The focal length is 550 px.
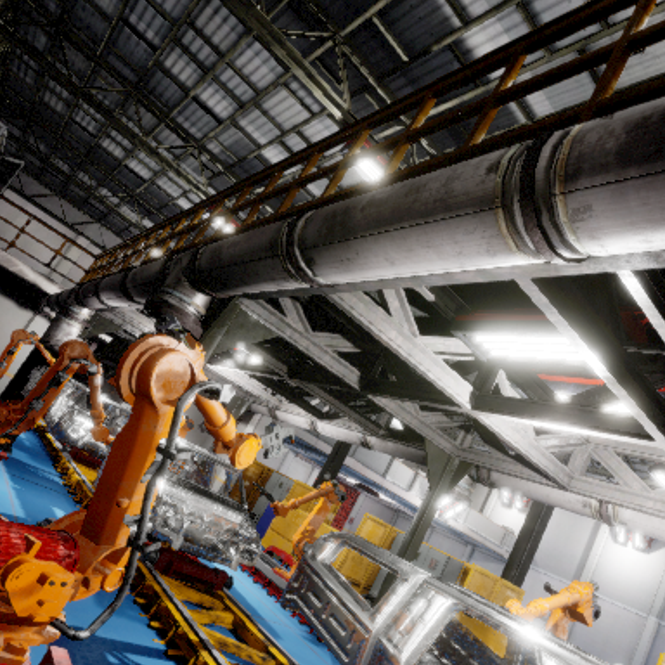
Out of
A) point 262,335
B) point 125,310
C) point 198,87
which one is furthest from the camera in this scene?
point 198,87

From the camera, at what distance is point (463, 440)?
313 inches

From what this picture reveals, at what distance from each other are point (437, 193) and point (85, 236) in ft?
98.8

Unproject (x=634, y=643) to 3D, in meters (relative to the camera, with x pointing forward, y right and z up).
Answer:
(22.37, 13.98, -14.40)

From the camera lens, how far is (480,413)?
5173 mm

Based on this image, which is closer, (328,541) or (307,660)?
(328,541)

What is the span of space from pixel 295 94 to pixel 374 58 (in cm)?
264

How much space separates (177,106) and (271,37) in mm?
6775

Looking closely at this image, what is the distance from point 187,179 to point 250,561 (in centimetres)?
1189

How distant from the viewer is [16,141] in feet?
71.4

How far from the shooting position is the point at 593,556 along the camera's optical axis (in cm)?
2604

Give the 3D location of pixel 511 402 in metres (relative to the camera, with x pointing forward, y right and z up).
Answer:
(4.92, 1.68, -0.66)

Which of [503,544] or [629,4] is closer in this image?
[629,4]

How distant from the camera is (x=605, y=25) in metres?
7.47

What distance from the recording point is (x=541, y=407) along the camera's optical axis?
4.63 metres

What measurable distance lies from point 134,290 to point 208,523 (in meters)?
3.61

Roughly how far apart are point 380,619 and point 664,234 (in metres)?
2.98

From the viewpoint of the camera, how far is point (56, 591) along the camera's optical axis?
9.01 feet

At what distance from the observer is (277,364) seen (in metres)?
8.67

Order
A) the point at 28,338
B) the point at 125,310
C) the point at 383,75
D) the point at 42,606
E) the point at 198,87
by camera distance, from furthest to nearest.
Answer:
the point at 28,338 → the point at 198,87 → the point at 125,310 → the point at 383,75 → the point at 42,606

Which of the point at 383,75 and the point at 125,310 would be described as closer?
the point at 383,75

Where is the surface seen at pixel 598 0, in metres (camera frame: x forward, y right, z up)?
(3.61, 1.72, 2.09)

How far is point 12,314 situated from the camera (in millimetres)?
20991
